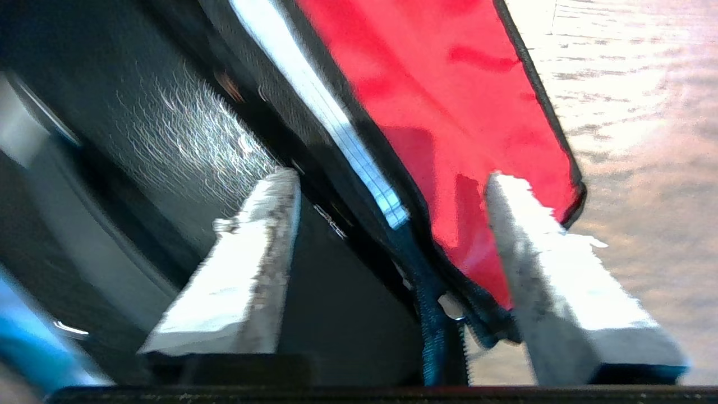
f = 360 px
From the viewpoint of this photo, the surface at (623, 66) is 0.257 metres away.
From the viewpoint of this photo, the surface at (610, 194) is 0.274 metres away.
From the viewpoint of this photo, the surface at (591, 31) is 0.257 metres away.
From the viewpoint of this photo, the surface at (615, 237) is 0.278 metres away.
